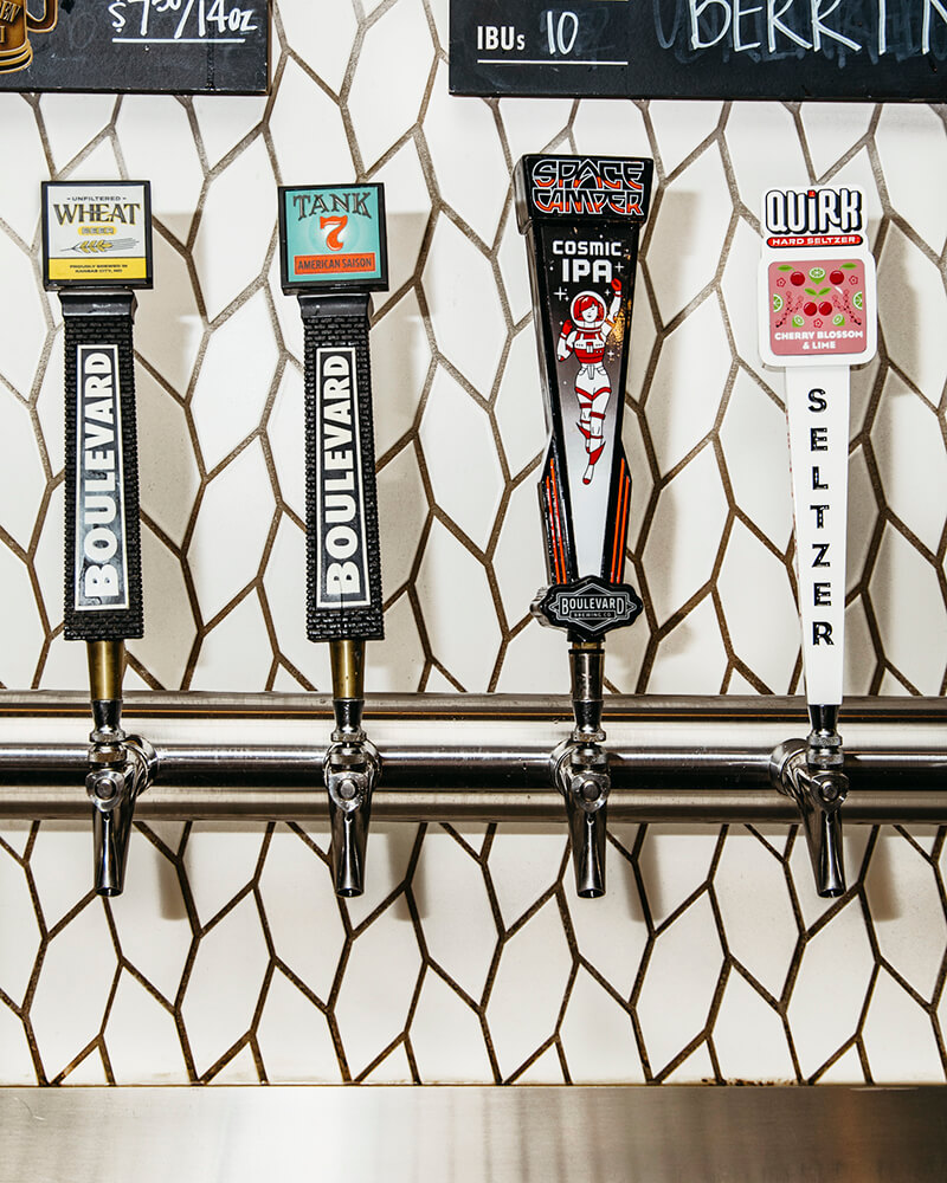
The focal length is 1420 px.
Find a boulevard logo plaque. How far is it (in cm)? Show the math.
Location: (100, 484)
Opposite edges: (97, 347), (100, 609)
Span in the image = sqrt((100 - 97)^2 + (609 - 347)^2) = 262 px
True span ≈ 15.3 cm
Depth = focal length * true span / span in the image = 1420 * 15.3 / 262 = 82.9 cm
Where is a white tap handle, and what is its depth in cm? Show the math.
Location: (819, 519)
Opposite edges: (815, 366), (824, 704)
Span in the image = sqrt((824 - 815)^2 + (704 - 366)^2) = 338 px
True span ≈ 20.0 cm
Depth = focal length * true span / span in the image = 1420 * 20.0 / 338 = 84.0 cm
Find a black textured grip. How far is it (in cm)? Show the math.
Location: (340, 473)
Opposite edges: (335, 298), (345, 639)
Span in the image = sqrt((345 - 335)^2 + (639 - 298)^2) = 341 px
True span ≈ 20.0 cm
Depth = focal length * true span / span in the image = 1420 * 20.0 / 341 = 83.3 cm
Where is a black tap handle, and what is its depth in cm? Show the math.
Location: (102, 471)
Opposite edges: (97, 296), (104, 639)
Span in the image = sqrt((104 - 97)^2 + (639 - 296)^2) = 343 px
True span ≈ 20.1 cm
Depth = focal length * true span / span in the image = 1420 * 20.1 / 343 = 83.2 cm
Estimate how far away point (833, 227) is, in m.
0.85
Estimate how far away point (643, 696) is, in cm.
93.7
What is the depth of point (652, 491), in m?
0.95
